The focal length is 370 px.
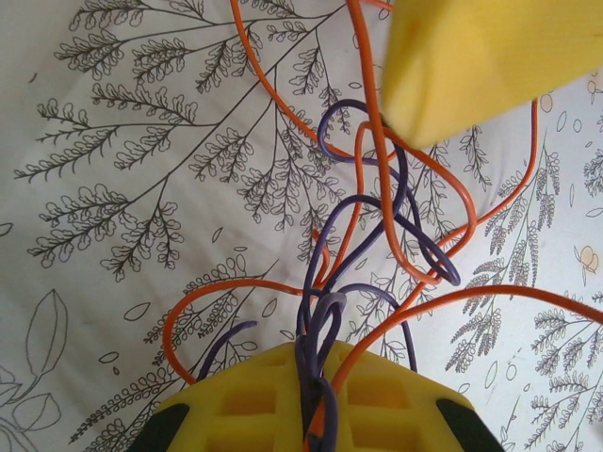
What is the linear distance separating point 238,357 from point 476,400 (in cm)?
9.7

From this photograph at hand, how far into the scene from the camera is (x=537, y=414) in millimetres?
154

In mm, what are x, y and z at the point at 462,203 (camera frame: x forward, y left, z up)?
(142, -61, 9)

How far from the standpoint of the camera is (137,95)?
99mm

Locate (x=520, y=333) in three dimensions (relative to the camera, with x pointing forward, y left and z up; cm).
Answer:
(15.2, -9.0, -4.5)

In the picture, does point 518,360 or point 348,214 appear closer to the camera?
point 348,214

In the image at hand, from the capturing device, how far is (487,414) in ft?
0.471

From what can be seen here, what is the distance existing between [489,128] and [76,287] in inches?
6.09

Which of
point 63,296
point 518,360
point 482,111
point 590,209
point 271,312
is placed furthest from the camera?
point 590,209

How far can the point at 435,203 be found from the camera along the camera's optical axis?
137 millimetres

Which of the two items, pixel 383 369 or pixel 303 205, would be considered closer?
pixel 383 369

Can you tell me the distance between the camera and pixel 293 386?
0.227 feet

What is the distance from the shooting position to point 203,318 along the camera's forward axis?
10.4 centimetres

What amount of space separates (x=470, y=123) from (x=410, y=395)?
53 millimetres

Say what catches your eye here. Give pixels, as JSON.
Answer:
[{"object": "cables", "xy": [311, 358]}]

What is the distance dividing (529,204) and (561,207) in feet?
0.069

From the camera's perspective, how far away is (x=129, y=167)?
9.8 cm

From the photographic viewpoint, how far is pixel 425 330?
5.24 inches
